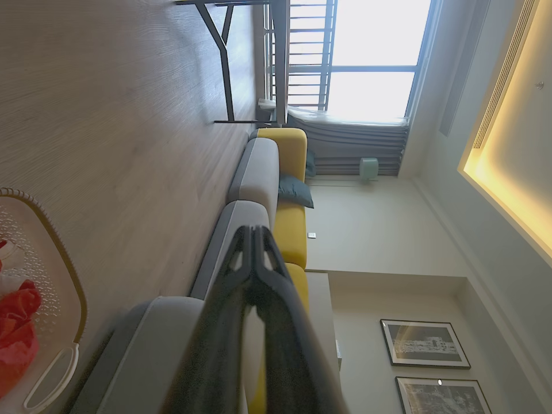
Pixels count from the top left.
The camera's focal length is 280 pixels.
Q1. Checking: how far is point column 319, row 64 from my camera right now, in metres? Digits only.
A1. 3.45

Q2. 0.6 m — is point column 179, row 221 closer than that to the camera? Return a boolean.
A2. false

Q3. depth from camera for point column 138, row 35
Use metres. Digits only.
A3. 0.86

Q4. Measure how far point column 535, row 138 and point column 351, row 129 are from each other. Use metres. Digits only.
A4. 1.84

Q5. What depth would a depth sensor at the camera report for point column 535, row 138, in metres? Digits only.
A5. 2.15

